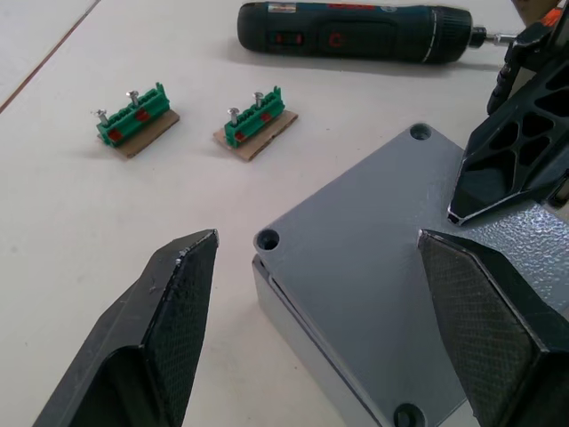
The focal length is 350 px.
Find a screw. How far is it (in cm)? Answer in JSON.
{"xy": [234, 111], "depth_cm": 19.9}
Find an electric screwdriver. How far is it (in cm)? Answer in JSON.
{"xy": [433, 35], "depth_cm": 24.7}
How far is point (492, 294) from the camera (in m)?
0.066
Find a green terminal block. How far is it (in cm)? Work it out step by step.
Pixel: (252, 120)
Edge pixels: (248, 109), (261, 127)
Size in pixels = √((261 - 248)² + (127 - 109)²) = 22 px
True size ≈ 1.3 cm
Distance from the camera = focal length × true size / size in pixels = 350 × 1.3 / 22 = 20.7 cm
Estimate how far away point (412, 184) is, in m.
0.123
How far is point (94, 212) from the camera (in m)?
0.185
